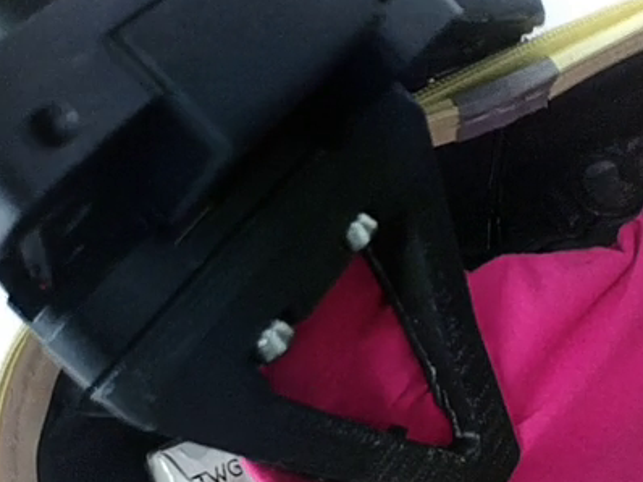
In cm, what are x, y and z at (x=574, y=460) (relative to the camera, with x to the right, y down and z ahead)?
(6.4, 5.6, 12.3)

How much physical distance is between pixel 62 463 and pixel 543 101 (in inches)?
7.38

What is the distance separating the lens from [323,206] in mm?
78

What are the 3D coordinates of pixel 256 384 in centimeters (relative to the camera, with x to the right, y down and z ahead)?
(-0.9, 1.9, 7.1)

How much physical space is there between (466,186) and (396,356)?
0.351 feet

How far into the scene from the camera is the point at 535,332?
0.415ft

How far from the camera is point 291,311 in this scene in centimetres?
7.5

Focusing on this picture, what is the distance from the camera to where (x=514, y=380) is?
0.13 meters

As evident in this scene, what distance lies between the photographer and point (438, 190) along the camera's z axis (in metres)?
0.09

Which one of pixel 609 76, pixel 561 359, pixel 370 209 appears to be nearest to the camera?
pixel 370 209

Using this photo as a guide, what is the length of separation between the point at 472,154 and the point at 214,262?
127 millimetres

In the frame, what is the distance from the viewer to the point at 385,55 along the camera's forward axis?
0.214 feet

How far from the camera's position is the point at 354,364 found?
98 millimetres

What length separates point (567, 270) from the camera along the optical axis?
5.36 inches

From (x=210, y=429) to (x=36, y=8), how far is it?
5.9 cm

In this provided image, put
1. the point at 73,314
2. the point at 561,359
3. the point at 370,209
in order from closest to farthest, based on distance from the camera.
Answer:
the point at 73,314
the point at 370,209
the point at 561,359

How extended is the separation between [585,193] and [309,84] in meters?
0.18

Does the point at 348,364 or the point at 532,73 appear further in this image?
the point at 532,73

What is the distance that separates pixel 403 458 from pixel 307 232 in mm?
43

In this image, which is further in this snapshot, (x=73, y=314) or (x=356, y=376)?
(x=356, y=376)

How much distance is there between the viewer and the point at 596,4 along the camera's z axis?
26.3cm

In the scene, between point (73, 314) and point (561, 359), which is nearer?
point (73, 314)

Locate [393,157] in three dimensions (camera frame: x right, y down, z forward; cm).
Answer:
(1.1, -1.3, 8.6)
